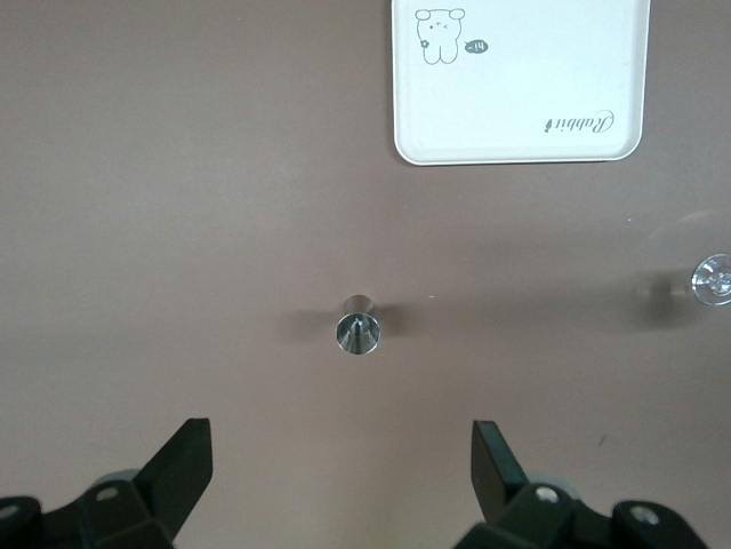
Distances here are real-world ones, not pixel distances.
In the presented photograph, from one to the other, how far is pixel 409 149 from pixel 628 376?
1.412 feet

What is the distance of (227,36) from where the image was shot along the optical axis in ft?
1.749

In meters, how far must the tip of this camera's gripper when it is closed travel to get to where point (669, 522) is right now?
0.103

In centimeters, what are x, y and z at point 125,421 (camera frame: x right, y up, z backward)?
(-33.7, -19.6, -60.7)

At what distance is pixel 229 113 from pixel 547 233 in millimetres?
432

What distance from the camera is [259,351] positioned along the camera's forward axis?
1.949 ft

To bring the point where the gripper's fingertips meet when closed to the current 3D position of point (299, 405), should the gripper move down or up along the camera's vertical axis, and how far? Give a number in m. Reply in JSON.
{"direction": "down", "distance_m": 0.110}

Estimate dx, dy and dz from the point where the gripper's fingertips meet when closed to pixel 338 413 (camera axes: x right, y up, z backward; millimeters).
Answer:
(-32, -122, -444)

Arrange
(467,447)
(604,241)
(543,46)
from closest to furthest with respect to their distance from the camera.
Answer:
1. (543,46)
2. (604,241)
3. (467,447)

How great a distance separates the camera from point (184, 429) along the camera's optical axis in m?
0.147

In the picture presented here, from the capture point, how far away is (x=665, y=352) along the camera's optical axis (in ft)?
1.971

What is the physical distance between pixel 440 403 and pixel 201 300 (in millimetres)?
350

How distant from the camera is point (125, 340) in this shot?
1.934ft

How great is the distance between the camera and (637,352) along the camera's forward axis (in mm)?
600

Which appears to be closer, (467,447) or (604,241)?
(604,241)

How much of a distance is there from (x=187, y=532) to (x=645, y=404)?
26.58 inches

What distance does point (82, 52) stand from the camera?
1.752 ft

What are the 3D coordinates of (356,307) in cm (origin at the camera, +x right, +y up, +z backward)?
(-1.6, -3.6, -58.4)

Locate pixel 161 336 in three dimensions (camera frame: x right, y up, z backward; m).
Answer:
(-0.277, -0.077, -0.589)

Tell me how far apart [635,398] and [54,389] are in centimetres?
80.0

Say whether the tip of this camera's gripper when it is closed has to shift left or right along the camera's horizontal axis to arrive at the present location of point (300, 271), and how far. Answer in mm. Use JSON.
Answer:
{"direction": "left", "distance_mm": 79}

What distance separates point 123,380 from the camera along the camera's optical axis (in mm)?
598

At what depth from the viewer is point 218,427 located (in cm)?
60.9

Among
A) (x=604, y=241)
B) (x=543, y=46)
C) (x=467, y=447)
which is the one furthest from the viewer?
(x=467, y=447)

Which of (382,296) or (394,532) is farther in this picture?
(394,532)

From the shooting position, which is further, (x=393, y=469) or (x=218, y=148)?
(x=393, y=469)

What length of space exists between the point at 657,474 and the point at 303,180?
0.643 m
